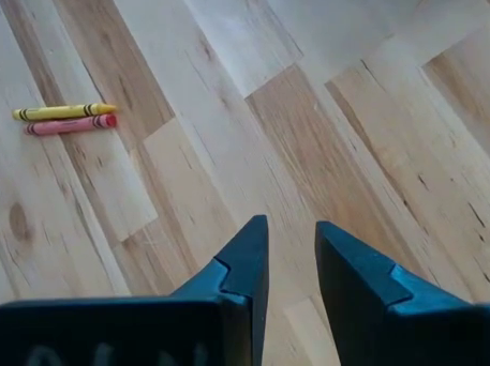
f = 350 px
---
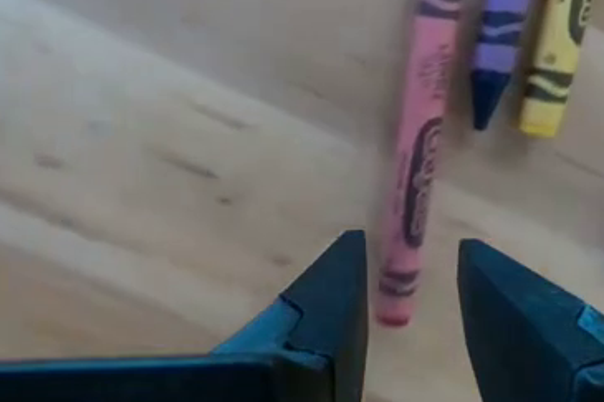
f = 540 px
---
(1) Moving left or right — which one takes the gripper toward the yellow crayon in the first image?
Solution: left
